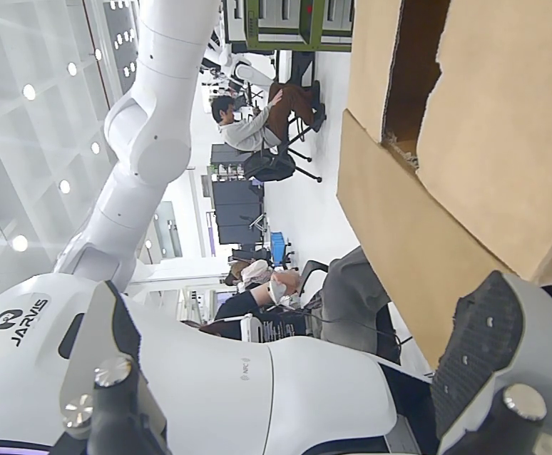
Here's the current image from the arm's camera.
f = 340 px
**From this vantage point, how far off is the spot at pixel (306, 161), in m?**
3.8

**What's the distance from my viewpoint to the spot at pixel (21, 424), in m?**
0.3

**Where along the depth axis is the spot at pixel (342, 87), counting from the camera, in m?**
2.7

